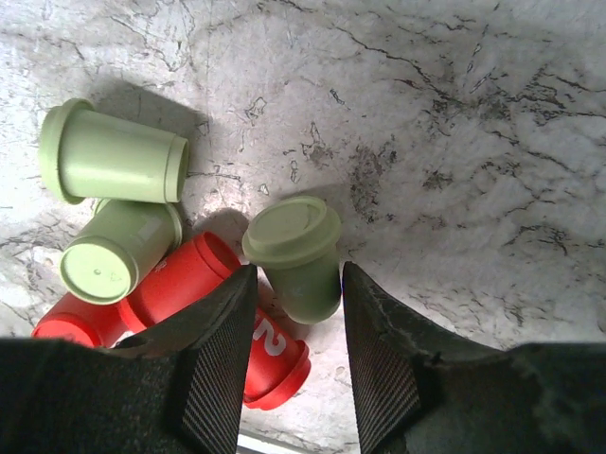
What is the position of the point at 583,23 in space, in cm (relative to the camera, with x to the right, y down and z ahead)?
(9.1, -6.8, 12.1)

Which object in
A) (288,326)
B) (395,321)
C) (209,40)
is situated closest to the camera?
(395,321)

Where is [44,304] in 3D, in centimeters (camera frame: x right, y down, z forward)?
(-12.9, 3.7, 18.2)

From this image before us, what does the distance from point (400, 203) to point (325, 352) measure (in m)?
0.08

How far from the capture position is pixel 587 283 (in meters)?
0.16

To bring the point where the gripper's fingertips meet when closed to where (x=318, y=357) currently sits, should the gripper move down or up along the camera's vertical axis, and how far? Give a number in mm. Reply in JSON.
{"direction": "down", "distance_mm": 46}

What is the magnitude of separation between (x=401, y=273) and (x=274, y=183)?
68 mm

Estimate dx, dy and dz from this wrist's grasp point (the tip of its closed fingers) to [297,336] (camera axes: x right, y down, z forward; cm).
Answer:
(0.2, 3.4, 3.1)

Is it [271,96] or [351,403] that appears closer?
[271,96]

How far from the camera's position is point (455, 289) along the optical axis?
16.4cm

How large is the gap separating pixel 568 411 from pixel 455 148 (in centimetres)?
12.4

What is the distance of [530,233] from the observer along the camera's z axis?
0.496 ft

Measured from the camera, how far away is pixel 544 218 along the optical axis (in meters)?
0.15

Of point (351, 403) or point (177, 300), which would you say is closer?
point (177, 300)

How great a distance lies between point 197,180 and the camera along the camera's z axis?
0.15m

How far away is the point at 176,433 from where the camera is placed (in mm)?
63

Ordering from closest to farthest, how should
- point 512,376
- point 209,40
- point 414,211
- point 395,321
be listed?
point 512,376 < point 395,321 < point 209,40 < point 414,211

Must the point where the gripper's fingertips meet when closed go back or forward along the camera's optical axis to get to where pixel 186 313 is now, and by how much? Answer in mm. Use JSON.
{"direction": "back", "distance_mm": 55}

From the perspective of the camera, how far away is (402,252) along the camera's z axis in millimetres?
158

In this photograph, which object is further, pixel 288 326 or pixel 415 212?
pixel 288 326

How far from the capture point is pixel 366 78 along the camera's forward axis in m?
0.13

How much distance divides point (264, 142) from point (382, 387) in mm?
101

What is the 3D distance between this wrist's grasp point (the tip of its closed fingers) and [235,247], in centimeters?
3.0

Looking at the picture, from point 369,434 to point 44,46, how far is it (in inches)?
6.55

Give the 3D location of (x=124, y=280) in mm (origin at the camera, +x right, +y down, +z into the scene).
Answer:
(-60, 17, 123)

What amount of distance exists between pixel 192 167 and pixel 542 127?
13.3 centimetres

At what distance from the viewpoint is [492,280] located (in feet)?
0.53
